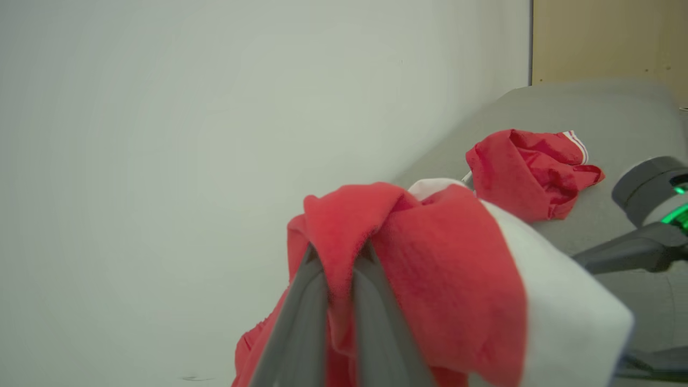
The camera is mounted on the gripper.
**Estimate the camera's range to the surface at <72, 81>. (Unit: mm) Leave out the unit.**
315

**What is the depth value of the surface at <166, 281> (mm)? Leave out the unit.**
432

**Relative to the surface at <96, 249>, how far back does the surface at <209, 228> sit (mm)? Leave out the unit.**
105

**Give an estimate of the distance between the surface at <72, 81> and the surface at <209, 228>. (Unit: mm) Leave out the unit.**
286

**Are the camera and the surface at <434, 99> separated by more than 1400 mm?**
no

**Guess how far the surface at <91, 138> is from the lens. (Unit: mm) Leave out the unit.**
339

**Range to the surface at <101, 283> (mm)? Leave out the unit.**
371

